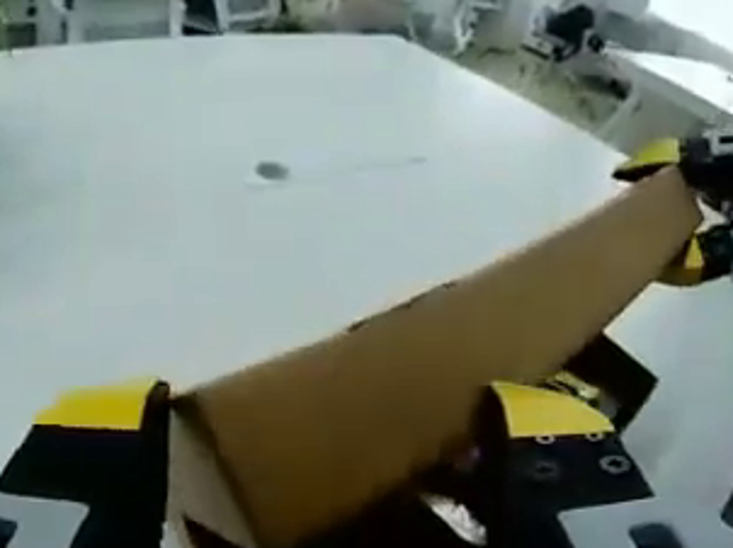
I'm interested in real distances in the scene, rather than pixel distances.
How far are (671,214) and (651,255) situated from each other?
5.1 cm

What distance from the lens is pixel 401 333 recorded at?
0.424 feet

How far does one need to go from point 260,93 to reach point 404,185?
0.326 metres

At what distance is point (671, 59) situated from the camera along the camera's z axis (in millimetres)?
2674

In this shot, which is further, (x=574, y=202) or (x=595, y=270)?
(x=574, y=202)

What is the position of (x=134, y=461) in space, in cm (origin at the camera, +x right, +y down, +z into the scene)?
(-4.1, 3.6, 8.3)

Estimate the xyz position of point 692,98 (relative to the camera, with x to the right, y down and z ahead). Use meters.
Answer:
(1.521, -0.711, 1.916)

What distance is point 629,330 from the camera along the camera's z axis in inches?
19.85

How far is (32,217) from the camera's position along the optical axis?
1.449 ft

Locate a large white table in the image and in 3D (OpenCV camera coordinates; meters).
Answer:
[124,219], at (-0.242, -0.049, 0.477)

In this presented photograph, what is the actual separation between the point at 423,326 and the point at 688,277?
0.204 m

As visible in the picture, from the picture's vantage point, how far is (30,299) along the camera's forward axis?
366 millimetres

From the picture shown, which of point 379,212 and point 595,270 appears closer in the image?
point 595,270

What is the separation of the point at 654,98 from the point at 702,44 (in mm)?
2777

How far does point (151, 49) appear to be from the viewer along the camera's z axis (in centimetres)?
88.9

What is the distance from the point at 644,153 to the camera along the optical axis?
0.965 ft

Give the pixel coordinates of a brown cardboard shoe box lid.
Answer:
[428,364]

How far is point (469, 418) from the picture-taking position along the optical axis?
125 millimetres

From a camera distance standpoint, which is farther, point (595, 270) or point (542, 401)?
point (595, 270)
